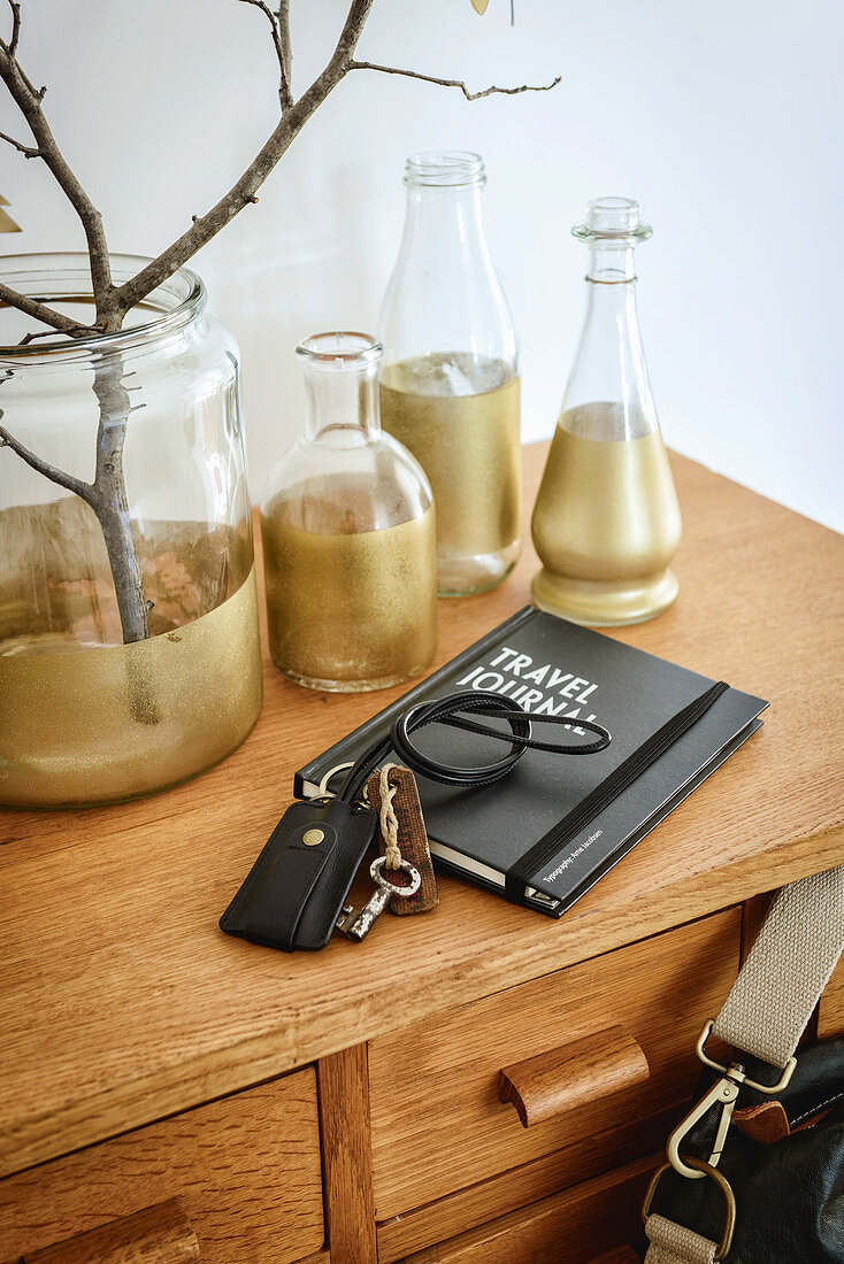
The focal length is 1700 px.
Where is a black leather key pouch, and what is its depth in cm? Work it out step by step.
Position in the image: (302, 876)
Edge pixels: (253, 943), (354, 804)
Span in pixels = √((354 - 253)² + (943 - 804)²) = 172 px
Real span ≈ 6.8 cm
Depth = focal length × real span / span in pixels = 1700 × 6.8 / 172 = 67.2 cm
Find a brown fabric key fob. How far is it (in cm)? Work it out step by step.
Position in the image: (404, 835)
Edge pixels: (389, 765), (420, 911)
Span in pixels = √((420 - 389)² + (911 - 765)²) = 149 px
Real span ≈ 6.1 cm
Depth = focal length × real span / span in pixels = 1700 × 6.1 / 149 = 69.6 cm
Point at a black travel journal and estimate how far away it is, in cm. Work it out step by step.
Position in the image: (561, 792)
Edge pixels: (299, 795), (762, 700)
Span in pixels = √((762 - 299)² + (795 - 700)²) = 473 px
Real span ≈ 20.6 cm
Depth = focal length × real span / span in pixels = 1700 × 20.6 / 473 = 74.0 cm
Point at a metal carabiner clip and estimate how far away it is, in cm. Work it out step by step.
Position in the image: (716, 1099)
Edge pixels: (676, 1171), (742, 1065)
Span in pixels = √((742 - 676)² + (1171 - 1065)²) = 125 px
Real span ≈ 5.4 cm
Depth = focal length × real span / span in pixels = 1700 × 5.4 / 125 = 73.4 cm
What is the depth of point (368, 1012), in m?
0.64
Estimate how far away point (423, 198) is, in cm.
84.4
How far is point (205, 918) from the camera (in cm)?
67.7
